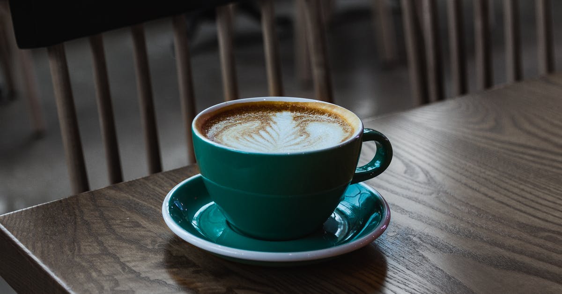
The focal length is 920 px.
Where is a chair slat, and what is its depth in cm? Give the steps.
Pixel: (67, 119)
Endpoints: (55, 45), (81, 191)
Span in the image = sqrt((81 - 55)^2 + (191 - 45)^2) = 148 px
Actual span: about 14.4 cm
Distance = focal length * actual span / span in the image = 920 * 14.4 / 148 = 89.5 cm
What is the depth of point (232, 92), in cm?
103.3
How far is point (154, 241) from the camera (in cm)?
64.6
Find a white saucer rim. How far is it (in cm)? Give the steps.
Pixel: (275, 254)
Endpoints: (170, 229), (374, 239)
Span in the image = sqrt((374 - 170)^2 + (239 - 229)^2) = 204 px
Actual span: about 13.3 cm
Distance = focal length * actual span / span in the image = 920 * 13.3 / 204 = 60.0 cm
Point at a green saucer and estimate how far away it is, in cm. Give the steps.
Pixel: (244, 249)
Endpoints: (166, 223), (382, 230)
Span in the image = sqrt((382 - 166)^2 + (230 - 223)^2) = 216 px
Actual span: about 15.1 cm
Distance = focal length * actual span / span in the image = 920 * 15.1 / 216 = 64.3 cm
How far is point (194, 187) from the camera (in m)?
0.69
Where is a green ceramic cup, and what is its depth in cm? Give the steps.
Pixel: (284, 178)
Endpoints: (205, 184), (387, 166)
Span in the image = sqrt((387 - 205)^2 + (184 - 166)^2) = 183 px
Actual span: about 12.2 cm
Distance = focal length * actual span / span in the image = 920 * 12.2 / 183 = 61.3 cm
